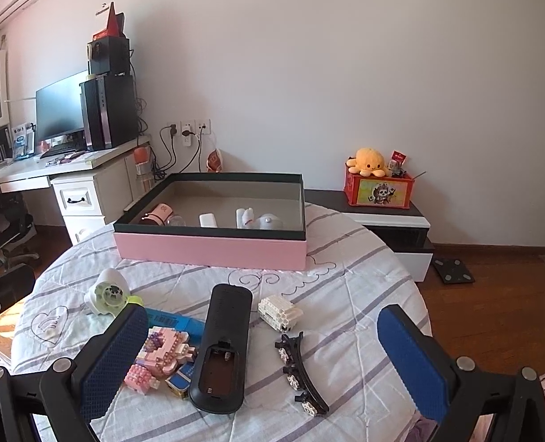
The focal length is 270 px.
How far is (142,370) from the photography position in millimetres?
194

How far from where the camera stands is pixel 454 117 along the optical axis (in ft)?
4.084

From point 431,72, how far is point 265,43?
0.904 metres

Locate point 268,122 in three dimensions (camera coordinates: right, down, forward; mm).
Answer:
(-16, -514, 1367)

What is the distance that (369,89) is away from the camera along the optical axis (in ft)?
4.084

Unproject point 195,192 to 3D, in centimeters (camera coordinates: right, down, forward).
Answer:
(-16.6, -6.3, 57.3)

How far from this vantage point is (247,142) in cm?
142.4

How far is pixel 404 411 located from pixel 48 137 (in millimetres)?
2051

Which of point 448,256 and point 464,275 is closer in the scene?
point 464,275

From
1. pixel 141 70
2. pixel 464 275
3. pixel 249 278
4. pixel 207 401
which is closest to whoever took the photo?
pixel 207 401

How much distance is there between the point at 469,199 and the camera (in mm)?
1446

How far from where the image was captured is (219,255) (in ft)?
1.185

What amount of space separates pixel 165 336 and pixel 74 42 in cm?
197.9

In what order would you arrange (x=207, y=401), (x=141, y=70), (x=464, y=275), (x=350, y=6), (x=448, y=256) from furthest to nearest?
(x=448, y=256) → (x=464, y=275) → (x=141, y=70) → (x=350, y=6) → (x=207, y=401)

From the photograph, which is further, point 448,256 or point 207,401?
point 448,256

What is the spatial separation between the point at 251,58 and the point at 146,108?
64.8 cm

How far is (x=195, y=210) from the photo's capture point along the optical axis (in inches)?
20.45

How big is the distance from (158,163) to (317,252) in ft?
4.464

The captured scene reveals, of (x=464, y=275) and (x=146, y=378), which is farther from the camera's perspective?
(x=464, y=275)

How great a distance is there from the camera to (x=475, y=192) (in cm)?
142.2

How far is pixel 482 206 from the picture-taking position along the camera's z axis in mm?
1454

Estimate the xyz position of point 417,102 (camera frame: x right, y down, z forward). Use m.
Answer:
(0.789, -0.645, 1.244)

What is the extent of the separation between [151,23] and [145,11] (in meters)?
0.104
